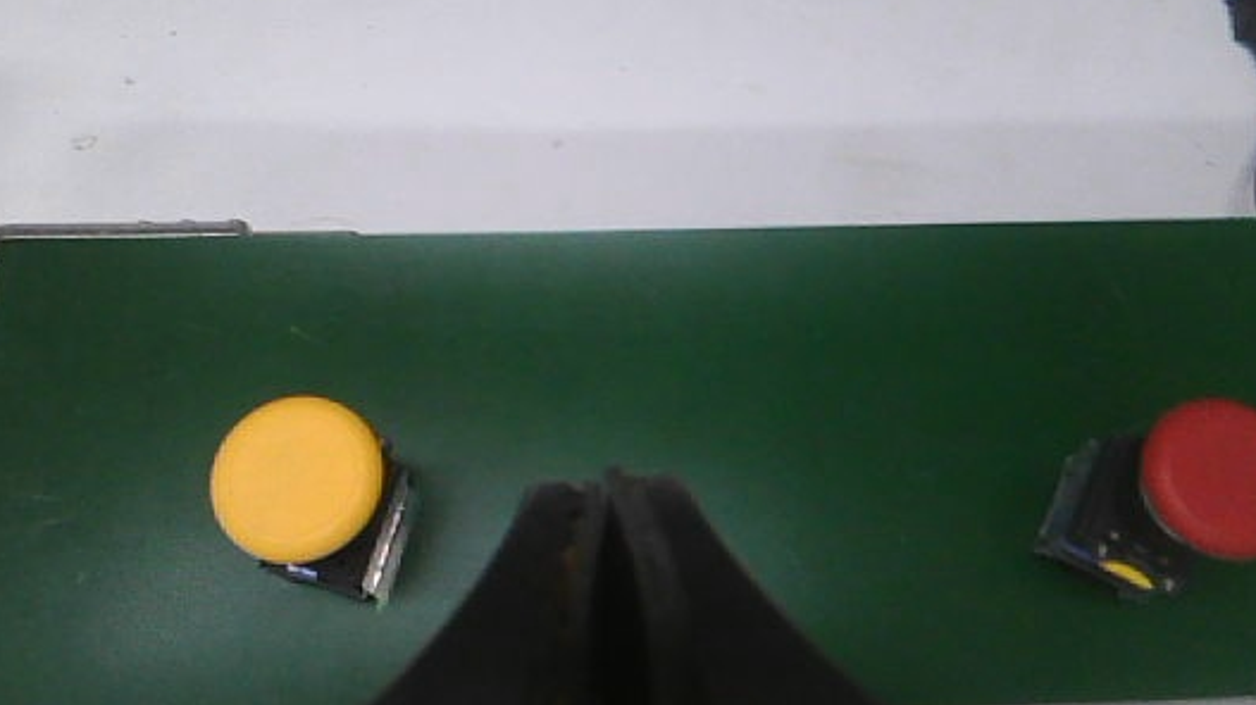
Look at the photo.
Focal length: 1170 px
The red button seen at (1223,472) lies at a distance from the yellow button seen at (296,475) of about 22.6 cm.
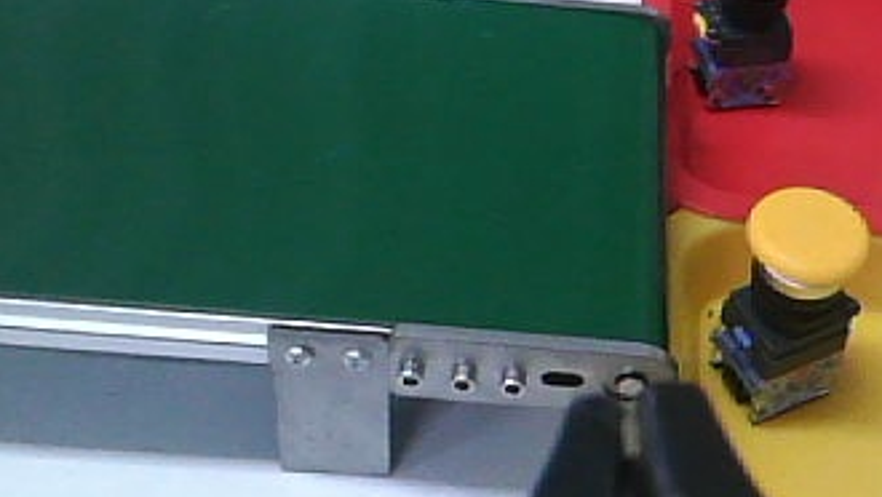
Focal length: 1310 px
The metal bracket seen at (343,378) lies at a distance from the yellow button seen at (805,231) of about 14.2 cm.
